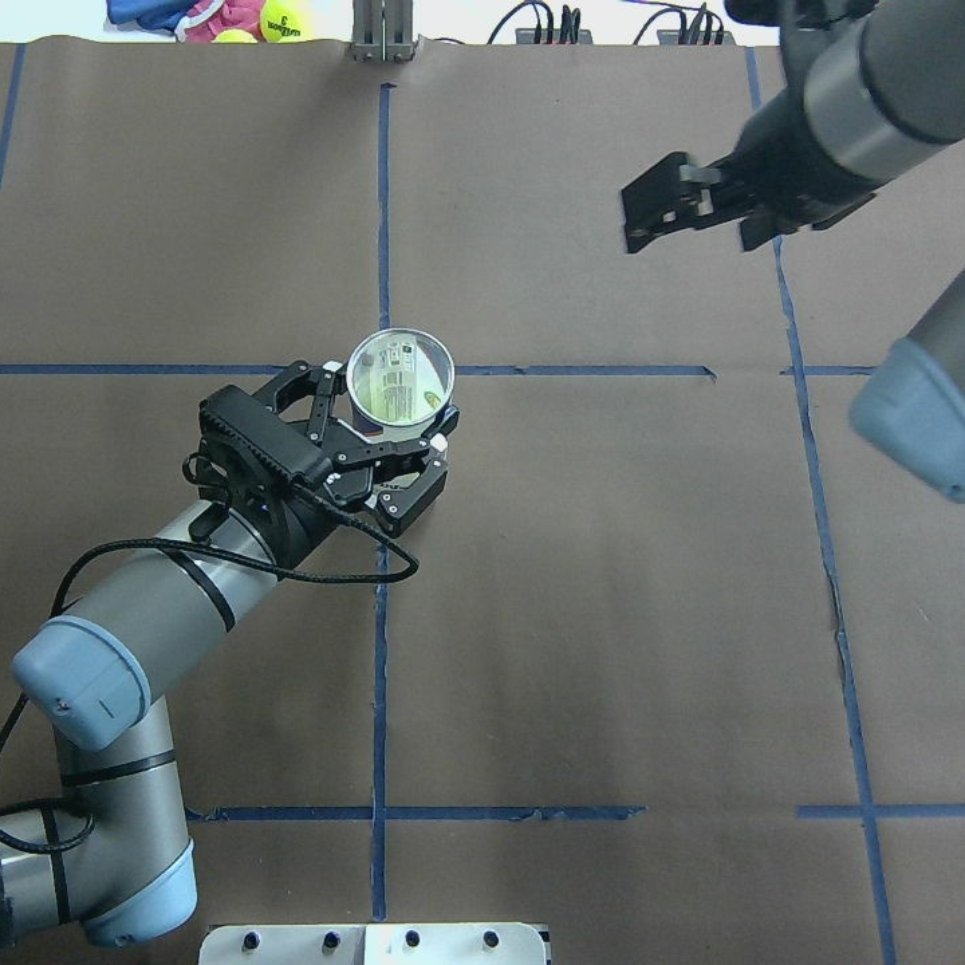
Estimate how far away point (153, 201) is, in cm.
96.8
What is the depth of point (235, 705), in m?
0.787
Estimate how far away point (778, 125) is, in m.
0.508
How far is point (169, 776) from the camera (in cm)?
62.7
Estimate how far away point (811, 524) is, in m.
0.848
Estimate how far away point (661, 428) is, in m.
0.882
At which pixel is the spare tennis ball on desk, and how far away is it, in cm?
(279, 20), 112.3 cm
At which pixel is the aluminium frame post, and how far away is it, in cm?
(382, 32), 99.2 cm
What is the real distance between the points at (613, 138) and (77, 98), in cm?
57.5
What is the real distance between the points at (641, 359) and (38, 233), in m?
0.612
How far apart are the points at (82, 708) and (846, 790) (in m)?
0.606
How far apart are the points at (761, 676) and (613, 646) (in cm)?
12.6
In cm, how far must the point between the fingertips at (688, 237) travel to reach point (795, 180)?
15.5
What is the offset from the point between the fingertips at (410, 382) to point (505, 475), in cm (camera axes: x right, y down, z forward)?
8.8, 6.7, 17.0
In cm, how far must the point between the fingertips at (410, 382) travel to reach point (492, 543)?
20.8
